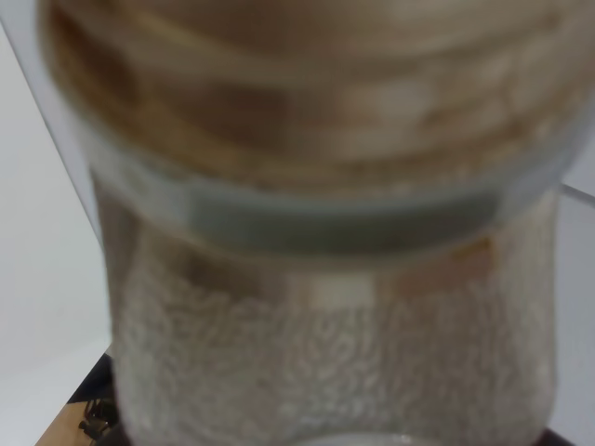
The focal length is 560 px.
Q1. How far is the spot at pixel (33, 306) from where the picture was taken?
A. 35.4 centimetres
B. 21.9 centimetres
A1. A.

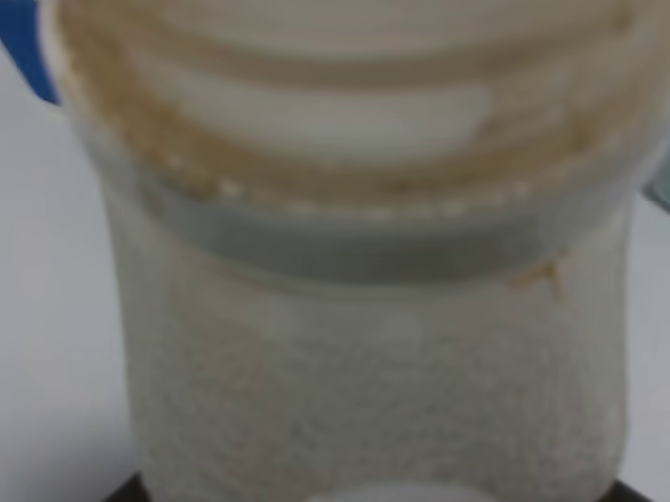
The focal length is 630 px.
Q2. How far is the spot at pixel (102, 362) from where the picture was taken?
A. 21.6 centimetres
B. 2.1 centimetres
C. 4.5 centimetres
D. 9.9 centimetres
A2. A.

